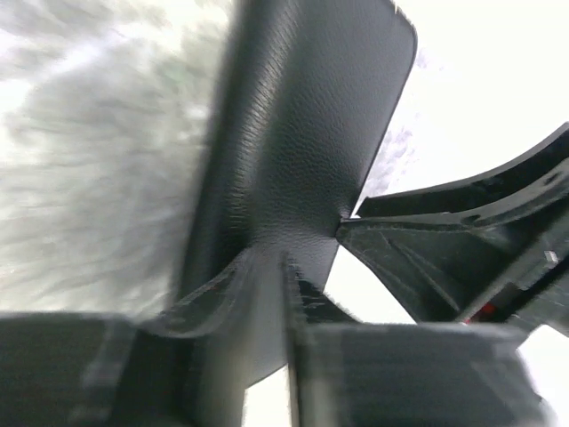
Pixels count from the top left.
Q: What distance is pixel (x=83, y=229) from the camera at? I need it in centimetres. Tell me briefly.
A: The distance from the camera to pixel (x=83, y=229) is 12.9 cm.
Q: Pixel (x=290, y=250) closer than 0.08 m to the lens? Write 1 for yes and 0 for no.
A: 0
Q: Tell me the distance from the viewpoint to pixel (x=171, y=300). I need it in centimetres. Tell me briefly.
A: The estimated depth of pixel (x=171, y=300) from the camera is 16.9 cm.
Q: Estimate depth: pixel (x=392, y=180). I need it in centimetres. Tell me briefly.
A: Pixel (x=392, y=180) appears at a camera distance of 27.7 cm.
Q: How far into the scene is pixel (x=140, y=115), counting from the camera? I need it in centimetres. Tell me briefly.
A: The z-distance from the camera to pixel (x=140, y=115) is 12.7 cm.
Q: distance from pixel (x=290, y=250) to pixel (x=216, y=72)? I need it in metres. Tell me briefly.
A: The estimated distance from pixel (x=216, y=72) to pixel (x=290, y=250) is 0.098 m.
